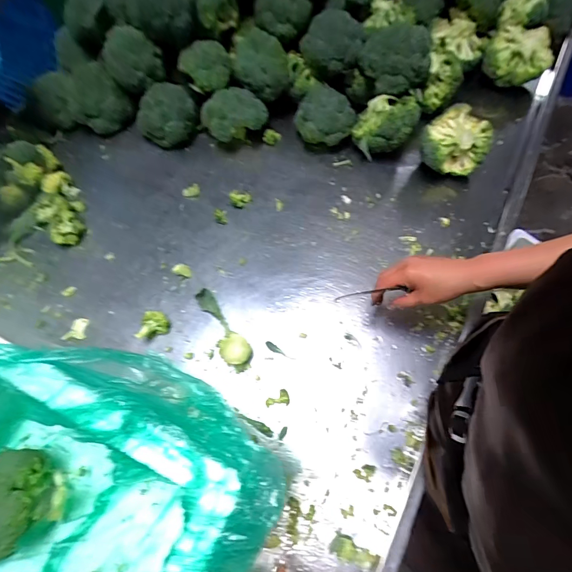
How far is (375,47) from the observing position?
0.663m

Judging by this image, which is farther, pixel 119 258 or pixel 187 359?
pixel 119 258

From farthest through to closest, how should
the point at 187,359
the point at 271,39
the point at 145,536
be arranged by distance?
the point at 271,39, the point at 187,359, the point at 145,536

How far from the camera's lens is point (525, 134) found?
72.3 centimetres

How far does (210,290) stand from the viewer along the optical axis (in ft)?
2.133

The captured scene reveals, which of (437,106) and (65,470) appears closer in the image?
(65,470)

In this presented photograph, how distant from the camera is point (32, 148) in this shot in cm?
67.8

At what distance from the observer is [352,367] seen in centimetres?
58.8

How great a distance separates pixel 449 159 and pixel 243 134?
427 millimetres

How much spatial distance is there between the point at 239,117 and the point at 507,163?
0.544 metres

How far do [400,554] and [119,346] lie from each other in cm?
53.2

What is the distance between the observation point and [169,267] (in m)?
0.674

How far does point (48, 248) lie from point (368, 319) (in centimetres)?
62.9

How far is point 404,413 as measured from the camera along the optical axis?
56.0 cm

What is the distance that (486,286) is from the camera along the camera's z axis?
455mm

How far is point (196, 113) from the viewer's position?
757 mm

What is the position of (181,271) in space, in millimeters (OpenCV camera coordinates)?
(-197, -28, 662)

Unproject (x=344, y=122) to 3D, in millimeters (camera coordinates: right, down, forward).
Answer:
(121, -336, 722)

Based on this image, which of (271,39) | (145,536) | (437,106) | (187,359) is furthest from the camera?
(437,106)

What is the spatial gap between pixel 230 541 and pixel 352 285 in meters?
0.444

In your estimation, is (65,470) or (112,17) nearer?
(65,470)

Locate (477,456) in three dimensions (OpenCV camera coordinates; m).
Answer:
(0.146, 0.130, 0.266)

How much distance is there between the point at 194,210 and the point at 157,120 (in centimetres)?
19.2
